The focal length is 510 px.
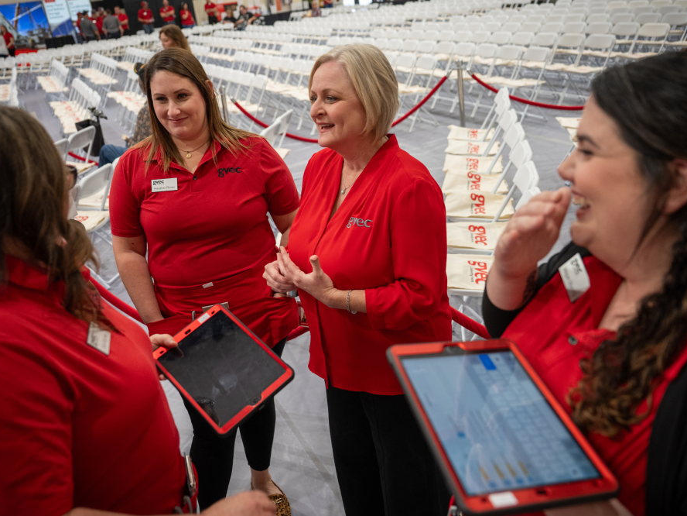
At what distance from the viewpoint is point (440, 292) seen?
160 centimetres

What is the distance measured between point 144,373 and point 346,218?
775 millimetres

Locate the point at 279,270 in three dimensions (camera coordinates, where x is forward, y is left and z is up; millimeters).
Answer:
(1690, 211, -42)

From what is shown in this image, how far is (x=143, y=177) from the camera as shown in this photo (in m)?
1.92

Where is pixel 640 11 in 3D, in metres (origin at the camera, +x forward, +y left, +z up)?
(9.63, -5.55, 4.61)

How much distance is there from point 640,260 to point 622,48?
37.7 feet

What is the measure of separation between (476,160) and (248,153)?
3498mm

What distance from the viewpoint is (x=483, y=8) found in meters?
16.6

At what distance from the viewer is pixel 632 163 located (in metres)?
0.85

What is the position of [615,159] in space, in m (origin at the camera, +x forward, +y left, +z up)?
(0.86, -0.46, 0.17)

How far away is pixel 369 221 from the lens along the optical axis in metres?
1.53

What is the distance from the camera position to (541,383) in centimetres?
94

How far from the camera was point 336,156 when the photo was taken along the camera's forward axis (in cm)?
184

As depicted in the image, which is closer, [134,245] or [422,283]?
[422,283]

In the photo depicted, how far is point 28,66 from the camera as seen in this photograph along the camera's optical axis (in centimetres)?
1737

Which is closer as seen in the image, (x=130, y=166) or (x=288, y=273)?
(x=288, y=273)

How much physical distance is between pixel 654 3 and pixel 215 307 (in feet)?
38.8

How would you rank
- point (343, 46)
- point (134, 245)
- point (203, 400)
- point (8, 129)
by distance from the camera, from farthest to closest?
point (134, 245), point (343, 46), point (203, 400), point (8, 129)

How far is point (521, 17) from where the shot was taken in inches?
443

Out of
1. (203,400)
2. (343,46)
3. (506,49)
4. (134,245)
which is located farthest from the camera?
(506,49)

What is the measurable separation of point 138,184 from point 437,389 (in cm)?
147

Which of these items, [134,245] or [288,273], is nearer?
[288,273]

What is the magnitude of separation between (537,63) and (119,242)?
811cm
